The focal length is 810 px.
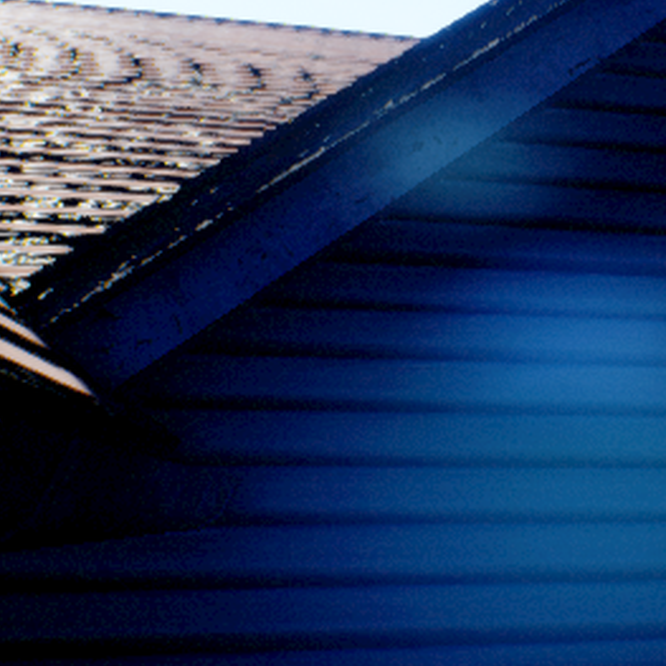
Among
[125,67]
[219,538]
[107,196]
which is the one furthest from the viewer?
[125,67]

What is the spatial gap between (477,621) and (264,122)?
322cm

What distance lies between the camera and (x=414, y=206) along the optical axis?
275cm

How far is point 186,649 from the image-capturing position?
251cm

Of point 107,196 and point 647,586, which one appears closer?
point 647,586

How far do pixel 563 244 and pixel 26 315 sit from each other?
5.30 ft

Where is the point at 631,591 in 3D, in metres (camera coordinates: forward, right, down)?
(2.47, 0.93, 0.79)

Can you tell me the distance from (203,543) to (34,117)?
2944mm

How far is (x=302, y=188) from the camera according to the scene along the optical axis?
234 centimetres

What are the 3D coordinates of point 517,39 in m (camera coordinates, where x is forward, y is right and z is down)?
(2.39, 0.57, -0.92)

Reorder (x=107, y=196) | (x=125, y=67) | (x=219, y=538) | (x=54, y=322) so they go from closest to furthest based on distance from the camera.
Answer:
1. (x=54, y=322)
2. (x=219, y=538)
3. (x=107, y=196)
4. (x=125, y=67)

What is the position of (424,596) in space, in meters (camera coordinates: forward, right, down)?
(2.50, 0.29, 0.77)

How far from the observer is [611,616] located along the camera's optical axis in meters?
2.46

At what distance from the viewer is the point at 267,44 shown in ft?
24.5

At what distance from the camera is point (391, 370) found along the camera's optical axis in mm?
2634

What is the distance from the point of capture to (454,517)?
254cm

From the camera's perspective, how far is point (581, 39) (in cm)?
242

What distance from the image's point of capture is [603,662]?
2435 millimetres

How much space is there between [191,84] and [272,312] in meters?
3.43

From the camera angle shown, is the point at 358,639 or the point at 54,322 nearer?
the point at 54,322

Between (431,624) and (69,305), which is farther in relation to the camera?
(431,624)

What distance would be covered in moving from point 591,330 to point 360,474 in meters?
0.88

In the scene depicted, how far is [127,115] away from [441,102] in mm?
2837
